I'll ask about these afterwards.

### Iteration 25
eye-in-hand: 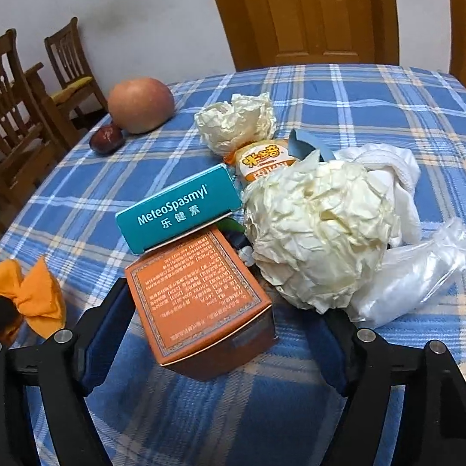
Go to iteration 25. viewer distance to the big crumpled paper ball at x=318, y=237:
0.07 meters

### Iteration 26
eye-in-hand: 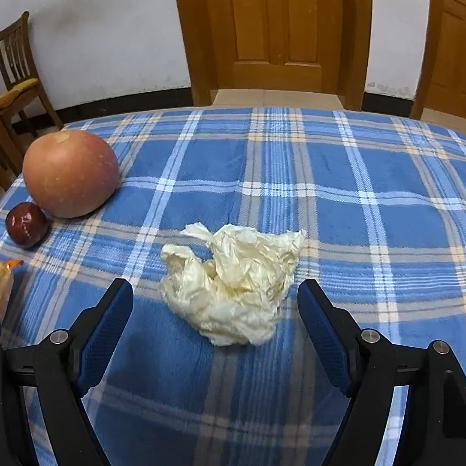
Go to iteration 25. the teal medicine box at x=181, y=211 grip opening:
0.02 meters
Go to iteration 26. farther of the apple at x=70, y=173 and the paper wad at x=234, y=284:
the apple
